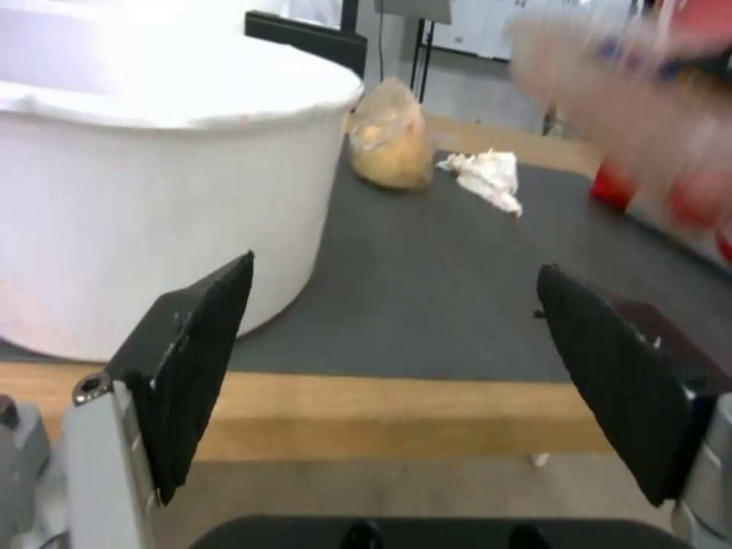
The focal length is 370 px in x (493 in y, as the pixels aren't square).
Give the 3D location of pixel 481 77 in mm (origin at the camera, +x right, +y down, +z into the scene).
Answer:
(1006, -1265, 3155)

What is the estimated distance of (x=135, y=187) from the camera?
123mm

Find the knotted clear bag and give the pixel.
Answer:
(391, 136)

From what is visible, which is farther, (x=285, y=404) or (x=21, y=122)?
(x=285, y=404)

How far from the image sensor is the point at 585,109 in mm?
247

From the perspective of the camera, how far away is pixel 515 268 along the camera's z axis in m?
0.308

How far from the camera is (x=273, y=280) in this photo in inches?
7.12

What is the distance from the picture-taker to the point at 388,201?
14.41 inches

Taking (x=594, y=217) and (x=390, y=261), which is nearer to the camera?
(x=390, y=261)

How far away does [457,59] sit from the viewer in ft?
10.032

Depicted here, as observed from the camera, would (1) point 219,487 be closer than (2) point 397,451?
No

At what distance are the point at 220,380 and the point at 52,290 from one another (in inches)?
3.33

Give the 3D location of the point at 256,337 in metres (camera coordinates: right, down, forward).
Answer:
(-0.056, 0.025, 0.194)

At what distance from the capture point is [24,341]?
0.154 m

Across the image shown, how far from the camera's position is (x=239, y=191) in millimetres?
141

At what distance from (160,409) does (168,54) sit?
0.273 meters

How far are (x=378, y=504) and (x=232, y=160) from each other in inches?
41.66

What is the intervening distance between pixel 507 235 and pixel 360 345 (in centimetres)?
21.4
